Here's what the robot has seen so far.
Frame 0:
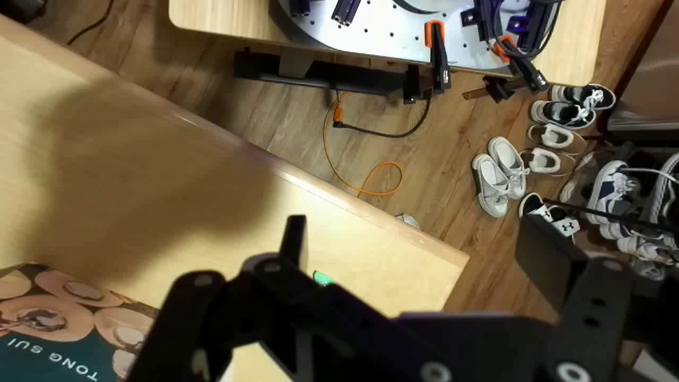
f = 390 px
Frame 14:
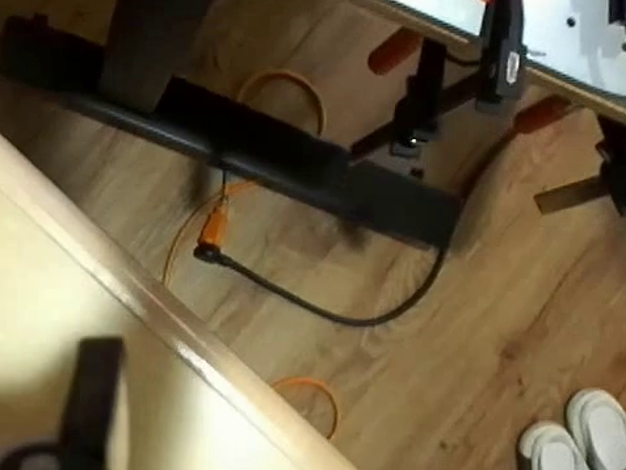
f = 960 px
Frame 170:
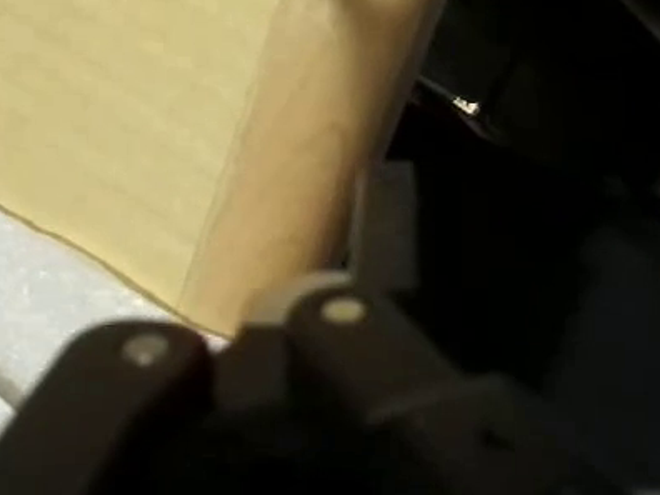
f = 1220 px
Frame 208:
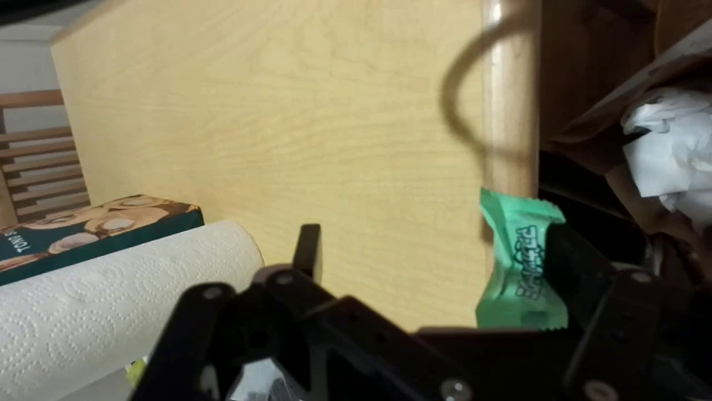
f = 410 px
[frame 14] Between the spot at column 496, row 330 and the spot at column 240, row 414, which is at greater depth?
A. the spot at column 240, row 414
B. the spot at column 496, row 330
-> B. the spot at column 496, row 330
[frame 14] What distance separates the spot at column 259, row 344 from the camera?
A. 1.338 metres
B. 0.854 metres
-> A. 1.338 metres
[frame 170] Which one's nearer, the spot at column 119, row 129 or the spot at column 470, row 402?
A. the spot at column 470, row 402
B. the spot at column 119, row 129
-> A. the spot at column 470, row 402
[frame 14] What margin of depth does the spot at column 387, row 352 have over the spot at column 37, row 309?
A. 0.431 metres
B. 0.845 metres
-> B. 0.845 metres
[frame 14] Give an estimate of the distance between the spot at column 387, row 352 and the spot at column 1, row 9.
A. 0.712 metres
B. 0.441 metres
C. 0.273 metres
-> A. 0.712 metres
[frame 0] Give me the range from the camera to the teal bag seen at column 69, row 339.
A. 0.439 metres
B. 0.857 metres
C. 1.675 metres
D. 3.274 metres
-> A. 0.439 metres
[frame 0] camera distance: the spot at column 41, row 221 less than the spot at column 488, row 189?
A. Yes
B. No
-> A. Yes
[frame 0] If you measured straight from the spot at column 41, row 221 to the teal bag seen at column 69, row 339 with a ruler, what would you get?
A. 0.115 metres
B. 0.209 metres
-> B. 0.209 metres
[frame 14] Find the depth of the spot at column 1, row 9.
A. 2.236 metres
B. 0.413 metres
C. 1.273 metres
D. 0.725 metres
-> C. 1.273 metres
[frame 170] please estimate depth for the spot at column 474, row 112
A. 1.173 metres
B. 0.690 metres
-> B. 0.690 metres
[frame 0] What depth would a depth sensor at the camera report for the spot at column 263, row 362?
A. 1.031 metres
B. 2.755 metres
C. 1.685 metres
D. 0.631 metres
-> D. 0.631 metres
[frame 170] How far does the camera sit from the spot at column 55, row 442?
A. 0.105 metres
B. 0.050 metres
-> A. 0.105 metres
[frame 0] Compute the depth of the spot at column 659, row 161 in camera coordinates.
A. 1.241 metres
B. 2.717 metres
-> A. 1.241 metres
